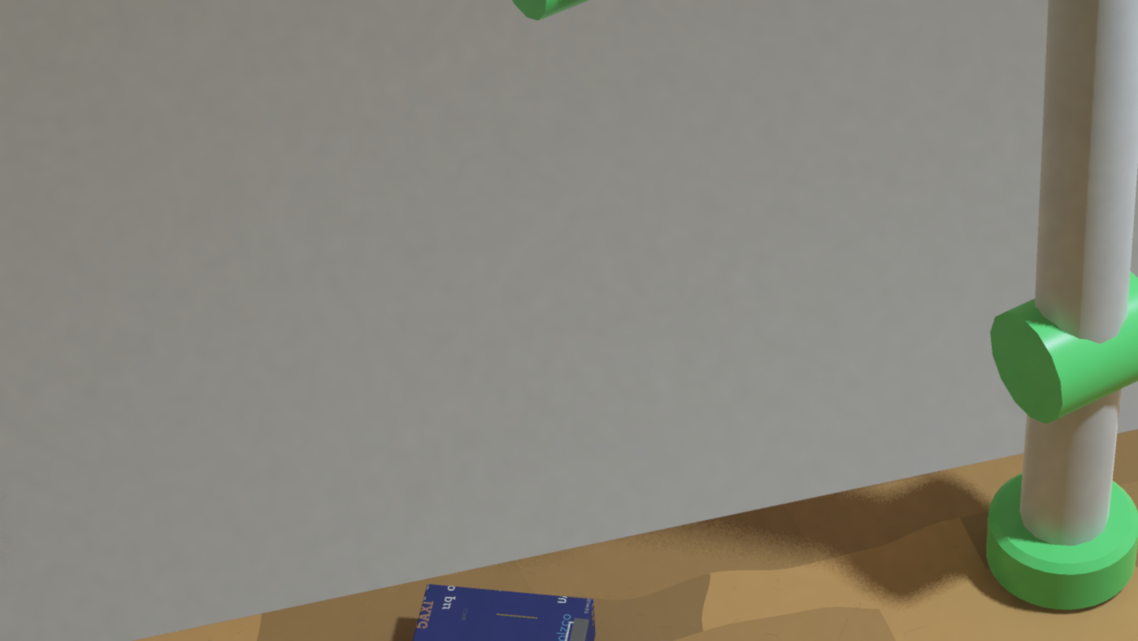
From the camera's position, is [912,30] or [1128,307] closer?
[1128,307]

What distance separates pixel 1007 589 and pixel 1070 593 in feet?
0.117

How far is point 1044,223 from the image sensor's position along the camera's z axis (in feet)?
5.060

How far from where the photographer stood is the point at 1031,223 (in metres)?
3.143

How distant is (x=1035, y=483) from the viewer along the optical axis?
1654mm

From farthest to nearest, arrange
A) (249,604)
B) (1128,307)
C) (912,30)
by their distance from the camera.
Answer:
(912,30) → (249,604) → (1128,307)

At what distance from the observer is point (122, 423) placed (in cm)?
299.8

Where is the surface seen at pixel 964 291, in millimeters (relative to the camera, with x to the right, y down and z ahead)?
(376, -27, 3076)

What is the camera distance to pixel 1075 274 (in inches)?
60.91

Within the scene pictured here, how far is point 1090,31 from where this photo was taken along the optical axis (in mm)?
1451

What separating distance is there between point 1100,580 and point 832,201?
5.018ft

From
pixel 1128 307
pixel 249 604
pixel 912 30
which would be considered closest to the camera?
pixel 1128 307

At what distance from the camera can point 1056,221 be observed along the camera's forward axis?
5.030 feet

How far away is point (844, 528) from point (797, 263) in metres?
1.392

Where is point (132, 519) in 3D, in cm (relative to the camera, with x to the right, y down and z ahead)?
(-39.3, 17.9, 290.8)

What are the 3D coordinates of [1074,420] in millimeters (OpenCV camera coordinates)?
(252, 50, 1611)

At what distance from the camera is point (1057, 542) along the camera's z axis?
1.672 meters

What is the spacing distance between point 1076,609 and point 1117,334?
18.0cm

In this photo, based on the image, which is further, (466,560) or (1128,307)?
(466,560)

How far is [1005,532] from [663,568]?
183 millimetres

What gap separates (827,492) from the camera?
289.3 centimetres

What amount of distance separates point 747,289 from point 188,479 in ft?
1.854
